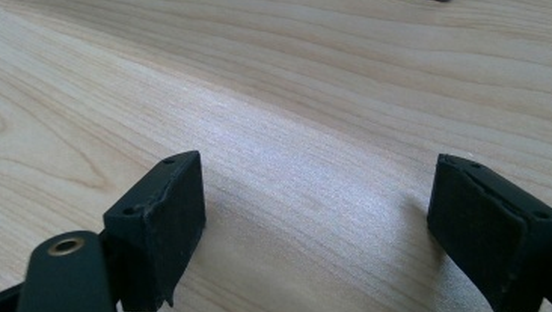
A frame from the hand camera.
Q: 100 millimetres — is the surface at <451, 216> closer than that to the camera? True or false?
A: True
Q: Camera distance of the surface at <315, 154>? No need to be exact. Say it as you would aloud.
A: One hundred fifteen millimetres
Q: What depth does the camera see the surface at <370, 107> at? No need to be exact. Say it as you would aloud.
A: One hundred twenty-four millimetres
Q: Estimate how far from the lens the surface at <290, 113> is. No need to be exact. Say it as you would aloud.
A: One hundred twenty-four millimetres
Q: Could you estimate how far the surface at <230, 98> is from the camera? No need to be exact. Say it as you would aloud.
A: One hundred twenty-nine millimetres
